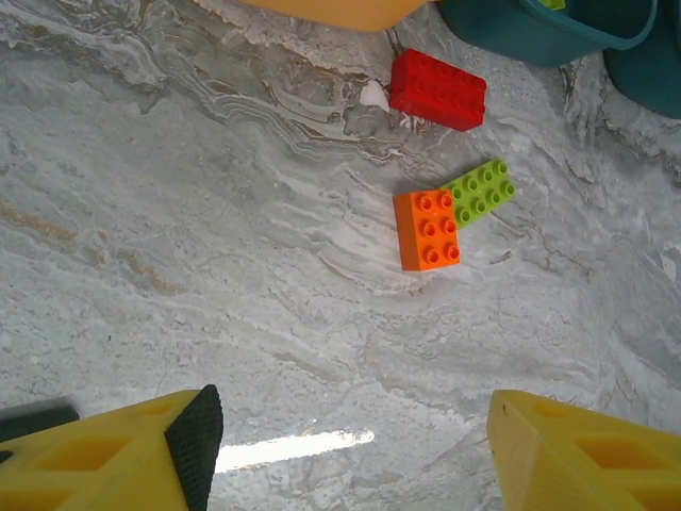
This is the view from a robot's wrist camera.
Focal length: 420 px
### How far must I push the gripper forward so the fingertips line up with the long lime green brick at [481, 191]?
21.1cm

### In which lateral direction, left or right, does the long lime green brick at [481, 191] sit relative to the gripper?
right

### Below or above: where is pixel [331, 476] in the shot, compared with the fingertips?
below

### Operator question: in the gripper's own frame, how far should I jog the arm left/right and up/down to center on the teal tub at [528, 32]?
right: 11.4cm; up: 8.7cm

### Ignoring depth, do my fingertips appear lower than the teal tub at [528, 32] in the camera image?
yes

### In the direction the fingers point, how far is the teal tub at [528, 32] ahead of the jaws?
23.5cm

